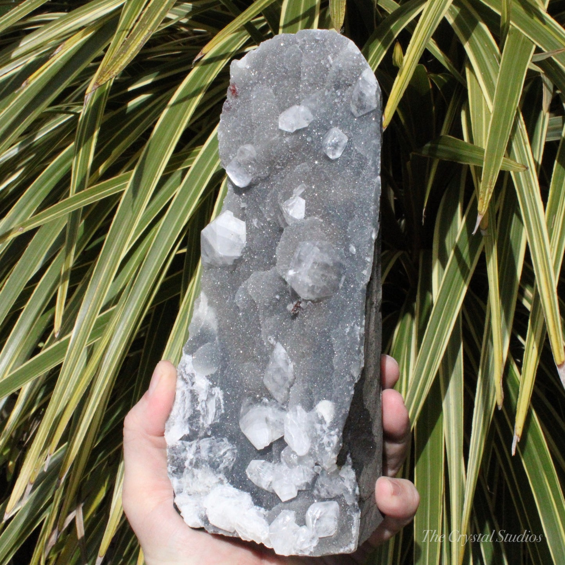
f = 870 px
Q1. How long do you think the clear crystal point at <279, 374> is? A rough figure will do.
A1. 3 cm.

